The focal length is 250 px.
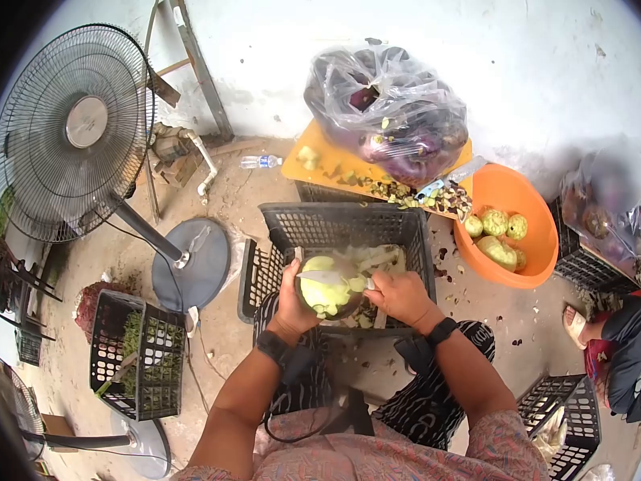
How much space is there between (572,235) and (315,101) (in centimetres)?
110.7

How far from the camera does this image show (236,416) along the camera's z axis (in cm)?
26.7

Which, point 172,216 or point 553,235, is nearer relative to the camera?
point 553,235

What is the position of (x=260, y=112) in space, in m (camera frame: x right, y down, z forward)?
(-0.318, -0.658, 1.118)

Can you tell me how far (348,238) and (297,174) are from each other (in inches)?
11.88

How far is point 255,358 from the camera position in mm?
341

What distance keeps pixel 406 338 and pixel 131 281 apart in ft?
4.07

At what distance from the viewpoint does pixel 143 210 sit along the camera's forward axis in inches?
45.06

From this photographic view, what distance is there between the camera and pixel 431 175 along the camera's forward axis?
623 mm

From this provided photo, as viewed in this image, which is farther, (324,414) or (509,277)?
(509,277)

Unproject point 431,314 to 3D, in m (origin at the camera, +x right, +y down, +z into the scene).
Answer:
(0.168, 0.112, 0.334)

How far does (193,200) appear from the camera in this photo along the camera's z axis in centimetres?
112.7

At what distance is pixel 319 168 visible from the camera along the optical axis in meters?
0.73

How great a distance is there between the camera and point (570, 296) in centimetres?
67.4

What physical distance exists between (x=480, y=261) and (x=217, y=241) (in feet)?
3.17

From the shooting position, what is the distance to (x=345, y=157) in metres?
0.75

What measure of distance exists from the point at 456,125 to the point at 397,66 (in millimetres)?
228

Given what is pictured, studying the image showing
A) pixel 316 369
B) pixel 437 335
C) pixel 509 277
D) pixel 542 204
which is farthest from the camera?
pixel 542 204

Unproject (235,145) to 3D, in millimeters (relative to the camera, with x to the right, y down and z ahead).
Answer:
(-486, -535, 1265)

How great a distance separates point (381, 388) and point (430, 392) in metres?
0.43

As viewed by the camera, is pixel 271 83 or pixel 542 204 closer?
pixel 542 204

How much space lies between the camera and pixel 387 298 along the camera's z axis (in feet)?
1.15

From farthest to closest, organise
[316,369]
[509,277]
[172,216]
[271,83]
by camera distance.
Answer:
[172,216]
[271,83]
[509,277]
[316,369]
